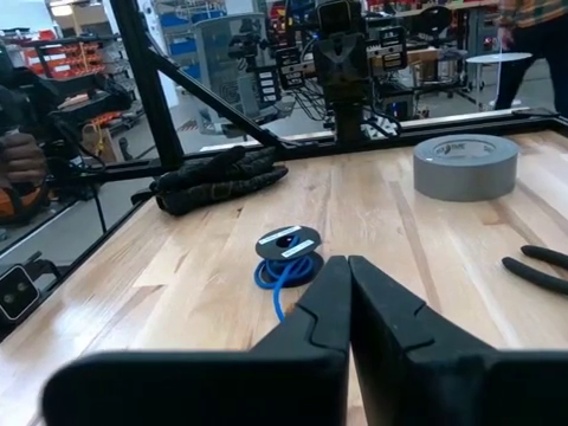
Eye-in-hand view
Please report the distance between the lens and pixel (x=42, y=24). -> Estimated at 12.3 feet.
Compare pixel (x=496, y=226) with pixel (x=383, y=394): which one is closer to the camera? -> Pixel (x=383, y=394) is the nearer one.
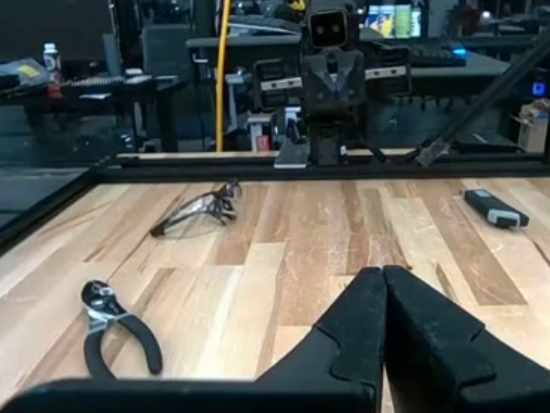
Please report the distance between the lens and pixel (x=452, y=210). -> Estimated at 2.0 feet.
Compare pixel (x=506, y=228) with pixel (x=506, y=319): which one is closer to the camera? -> Pixel (x=506, y=319) is the nearer one.
